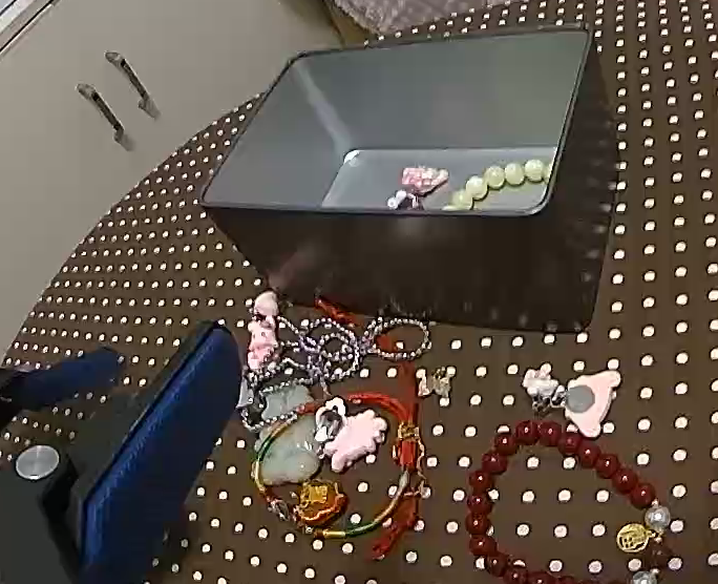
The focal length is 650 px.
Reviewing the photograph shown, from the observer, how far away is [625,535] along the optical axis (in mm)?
178

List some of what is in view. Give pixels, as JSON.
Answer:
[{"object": "red bead bracelet", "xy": [563, 514]}]

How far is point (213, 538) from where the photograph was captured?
24.1 cm

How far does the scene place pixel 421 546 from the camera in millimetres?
206

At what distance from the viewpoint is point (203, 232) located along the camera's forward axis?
0.356 meters

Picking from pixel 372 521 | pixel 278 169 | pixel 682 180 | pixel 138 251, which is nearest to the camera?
pixel 372 521

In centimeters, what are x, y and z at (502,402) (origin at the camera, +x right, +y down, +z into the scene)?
(4.9, 4.0, 22.4)

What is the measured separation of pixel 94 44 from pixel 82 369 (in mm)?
687

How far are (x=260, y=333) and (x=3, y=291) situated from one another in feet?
2.124

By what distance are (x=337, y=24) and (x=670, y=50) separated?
1.045m

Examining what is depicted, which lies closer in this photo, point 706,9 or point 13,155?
point 706,9

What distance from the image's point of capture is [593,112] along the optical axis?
0.698ft

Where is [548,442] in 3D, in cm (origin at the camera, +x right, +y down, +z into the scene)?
(6.0, 5.2, 20.5)

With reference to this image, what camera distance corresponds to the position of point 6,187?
0.750m

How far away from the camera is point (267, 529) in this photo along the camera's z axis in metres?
0.235

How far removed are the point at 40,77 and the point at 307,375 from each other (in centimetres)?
70.9

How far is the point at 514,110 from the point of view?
0.871ft

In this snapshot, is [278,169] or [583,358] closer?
[583,358]
